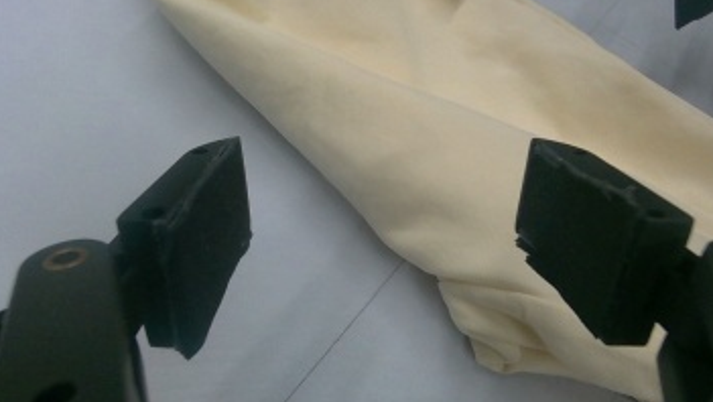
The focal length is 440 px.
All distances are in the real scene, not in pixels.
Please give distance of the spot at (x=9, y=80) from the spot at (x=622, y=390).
Best guess: 0.268 m.
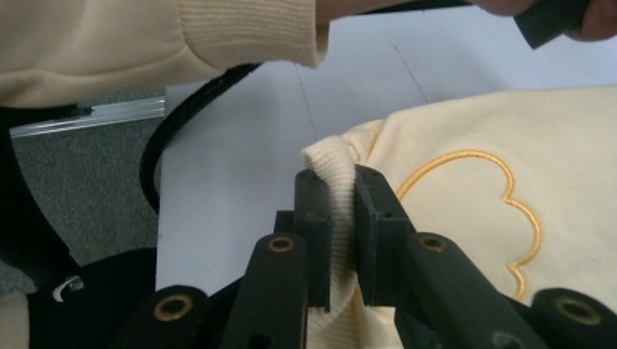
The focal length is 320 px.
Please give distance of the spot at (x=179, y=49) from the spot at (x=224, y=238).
Best guess: 0.106 m.
